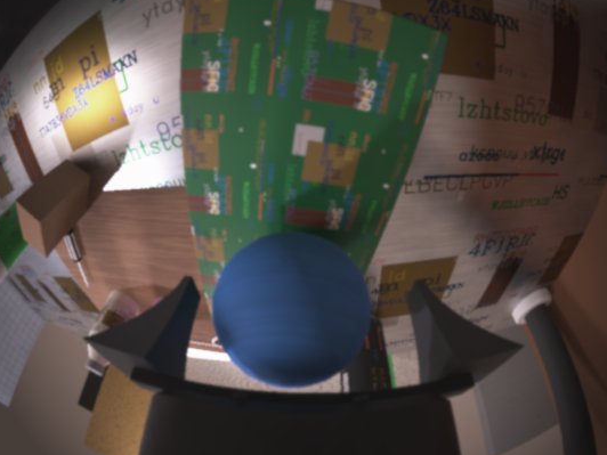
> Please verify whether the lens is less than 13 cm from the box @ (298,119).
yes
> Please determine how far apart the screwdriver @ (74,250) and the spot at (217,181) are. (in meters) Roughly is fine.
0.33
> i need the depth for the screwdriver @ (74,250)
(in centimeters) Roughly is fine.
25
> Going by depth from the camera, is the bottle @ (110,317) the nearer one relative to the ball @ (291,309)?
no
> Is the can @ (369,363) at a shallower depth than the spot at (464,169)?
no
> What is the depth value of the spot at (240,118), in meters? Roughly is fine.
0.09
